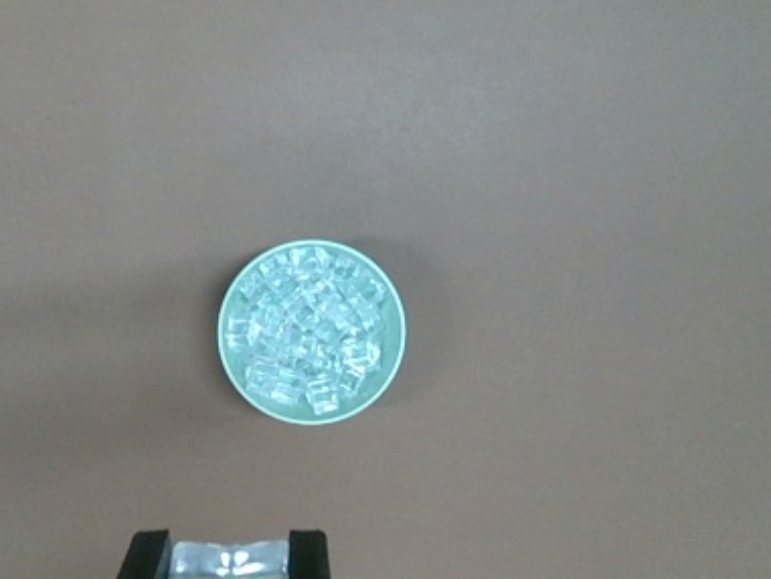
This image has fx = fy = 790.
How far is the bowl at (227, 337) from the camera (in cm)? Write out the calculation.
Actual span: about 13.7 cm
Edges: (217, 332), (405, 332)
Span in pixels = 405 - 217 = 188 px
Distance from the camera = focal length * actual span / span in pixels = 790 * 13.7 / 188 = 57.6 cm
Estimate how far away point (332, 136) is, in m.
0.59
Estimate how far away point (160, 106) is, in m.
0.59
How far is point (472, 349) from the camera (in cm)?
61.6
